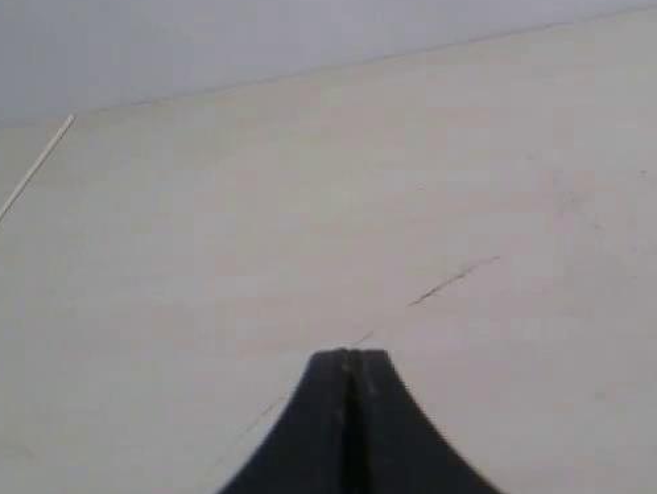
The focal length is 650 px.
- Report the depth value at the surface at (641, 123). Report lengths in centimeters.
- 46.5 centimeters.
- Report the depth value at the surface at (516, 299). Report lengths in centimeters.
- 35.9 centimeters.
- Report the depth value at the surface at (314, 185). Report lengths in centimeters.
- 49.6 centimeters.
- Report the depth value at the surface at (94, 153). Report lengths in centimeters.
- 62.6 centimeters.
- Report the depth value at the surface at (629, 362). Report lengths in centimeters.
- 31.2 centimeters.
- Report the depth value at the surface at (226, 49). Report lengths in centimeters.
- 65.0 centimeters.
